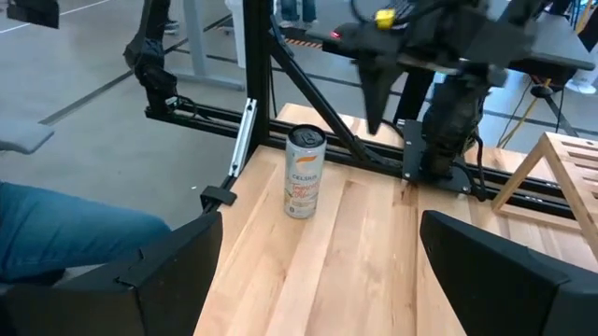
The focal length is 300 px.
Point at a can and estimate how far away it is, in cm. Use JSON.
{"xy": [306, 138], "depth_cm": 42.6}
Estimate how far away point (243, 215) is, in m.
0.513
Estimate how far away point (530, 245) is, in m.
0.501
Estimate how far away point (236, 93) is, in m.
2.377
